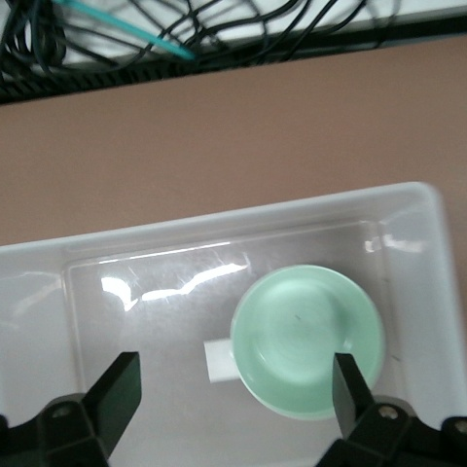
[INFO] the white sticker from gripper fingertips: 18.9 centimetres
